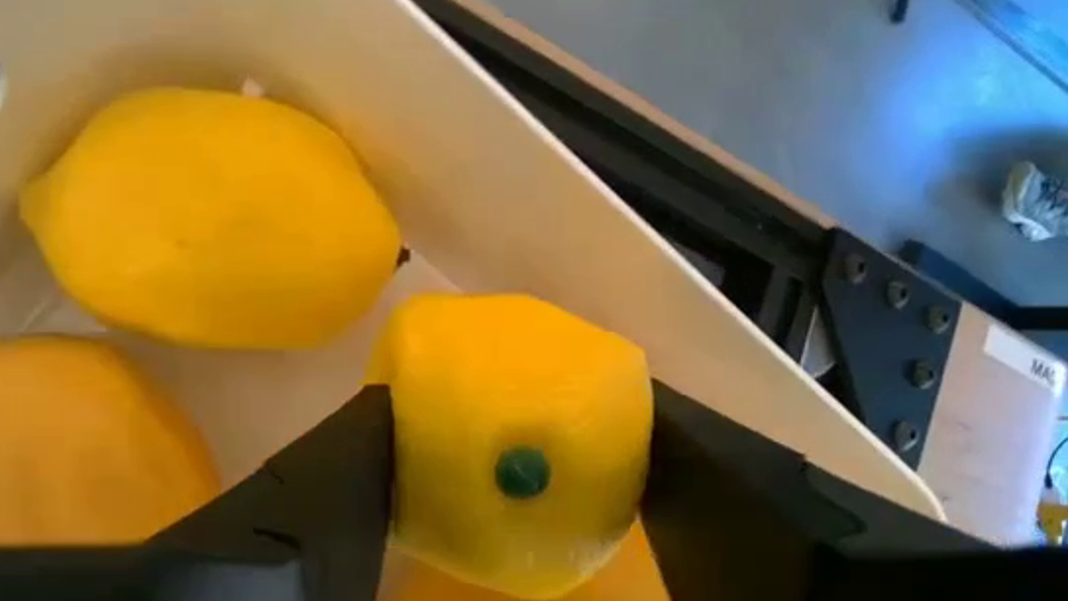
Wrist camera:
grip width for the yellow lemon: 4 cm
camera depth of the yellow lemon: 8 cm
